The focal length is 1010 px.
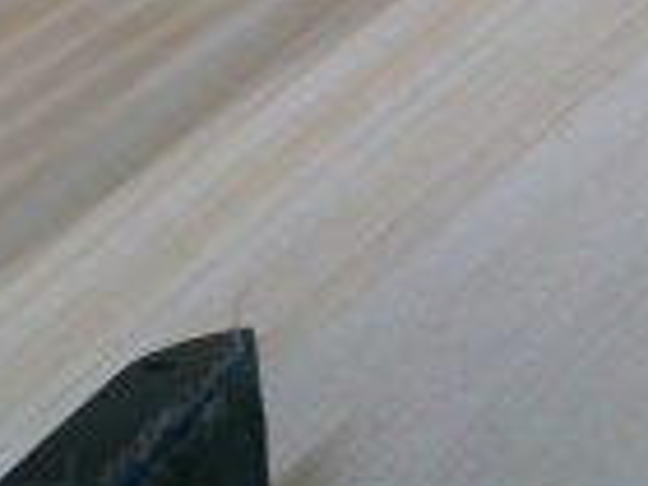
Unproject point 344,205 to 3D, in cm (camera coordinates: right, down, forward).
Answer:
(0.3, -0.4, 12.7)

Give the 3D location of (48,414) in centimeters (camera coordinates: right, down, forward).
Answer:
(-2.9, 1.9, 11.9)

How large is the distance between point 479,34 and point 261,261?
4.4 cm

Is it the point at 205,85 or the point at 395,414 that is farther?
the point at 205,85

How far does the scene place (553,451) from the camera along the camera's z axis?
10.5 cm

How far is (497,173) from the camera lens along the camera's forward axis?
0.13 metres

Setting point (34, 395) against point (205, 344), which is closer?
point (205, 344)

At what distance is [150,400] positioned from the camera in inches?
3.17

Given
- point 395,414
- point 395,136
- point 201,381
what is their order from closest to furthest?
1. point 201,381
2. point 395,414
3. point 395,136

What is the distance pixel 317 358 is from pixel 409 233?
19 millimetres

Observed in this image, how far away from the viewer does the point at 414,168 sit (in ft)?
0.42

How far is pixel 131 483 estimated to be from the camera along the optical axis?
71 millimetres

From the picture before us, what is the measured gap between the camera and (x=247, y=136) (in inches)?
5.36

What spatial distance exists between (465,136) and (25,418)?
6.1 cm

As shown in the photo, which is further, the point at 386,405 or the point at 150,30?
the point at 150,30

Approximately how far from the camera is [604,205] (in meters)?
0.12

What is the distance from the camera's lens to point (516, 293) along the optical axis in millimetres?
116

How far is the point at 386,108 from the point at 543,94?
2.1 cm

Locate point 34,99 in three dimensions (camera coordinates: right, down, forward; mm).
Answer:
(-36, -18, 146)

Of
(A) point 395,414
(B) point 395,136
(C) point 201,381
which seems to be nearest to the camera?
(C) point 201,381

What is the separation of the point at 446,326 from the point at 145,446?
0.05 metres

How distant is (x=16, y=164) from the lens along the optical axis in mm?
140
